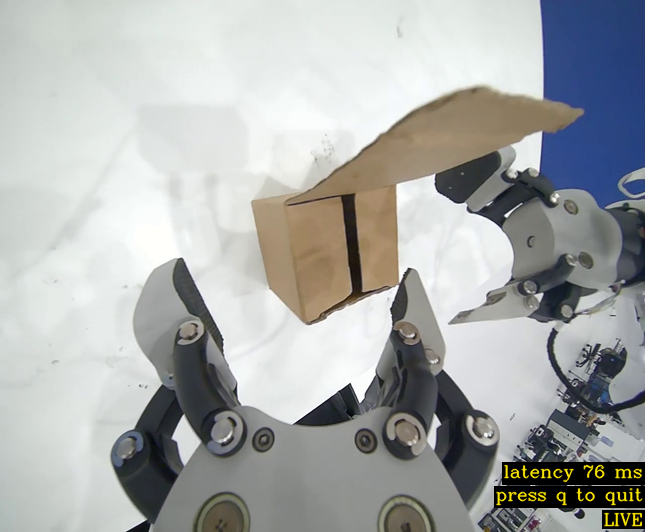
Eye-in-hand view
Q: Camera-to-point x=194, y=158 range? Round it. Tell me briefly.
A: I'd estimate 17 cm.
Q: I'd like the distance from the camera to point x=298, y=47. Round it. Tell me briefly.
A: 18 cm or so.
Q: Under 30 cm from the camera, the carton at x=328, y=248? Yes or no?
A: yes
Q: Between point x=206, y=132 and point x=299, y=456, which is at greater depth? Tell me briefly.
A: Point x=206, y=132 is further away.
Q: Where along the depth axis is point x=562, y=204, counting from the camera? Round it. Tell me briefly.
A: Somewhere near 15 cm.
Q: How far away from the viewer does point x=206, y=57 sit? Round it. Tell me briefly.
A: 16 cm, roughly.
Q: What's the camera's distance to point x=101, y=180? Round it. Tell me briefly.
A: Somewhere near 15 cm.
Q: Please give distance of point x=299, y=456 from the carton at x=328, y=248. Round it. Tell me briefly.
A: Somewhere around 11 cm.
